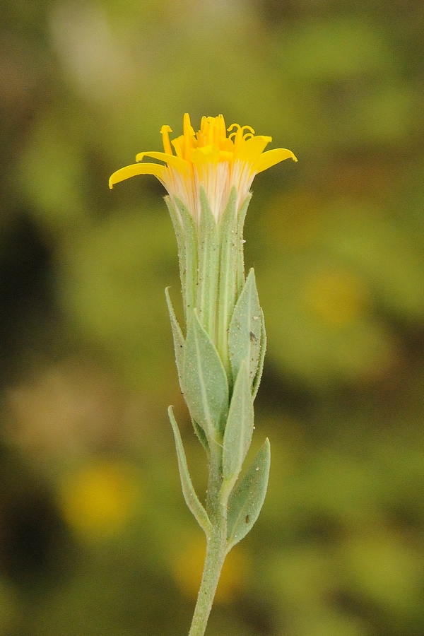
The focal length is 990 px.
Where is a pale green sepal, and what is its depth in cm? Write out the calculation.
Location: (227, 274)
Edge pixels: (229, 376), (233, 186)
Apparent size = √((233 − 229)² + (376 − 186)²) = 190 px
True size ≈ 1.7 cm
Depth = focal length × true size ÷ apparent size = 990 × 1.7 ÷ 190 = 8.9 cm
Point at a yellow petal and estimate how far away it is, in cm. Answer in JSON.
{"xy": [136, 172], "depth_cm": 8.6}
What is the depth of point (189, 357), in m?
0.086
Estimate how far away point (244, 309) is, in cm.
8.7
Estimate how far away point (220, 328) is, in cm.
8.8
